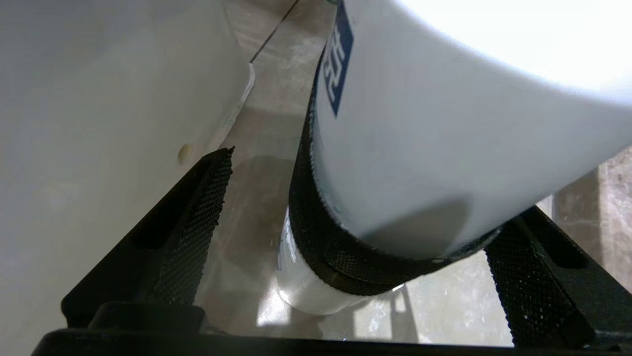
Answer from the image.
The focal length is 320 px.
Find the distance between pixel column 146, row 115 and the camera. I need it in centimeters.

17.7 cm

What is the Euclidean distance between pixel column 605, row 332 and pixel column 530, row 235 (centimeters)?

2.6 cm

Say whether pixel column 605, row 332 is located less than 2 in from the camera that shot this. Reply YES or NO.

NO

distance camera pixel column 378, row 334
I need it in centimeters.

20.5 cm

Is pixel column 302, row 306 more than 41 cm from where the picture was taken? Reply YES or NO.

NO

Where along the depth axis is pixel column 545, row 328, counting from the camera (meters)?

0.072 m

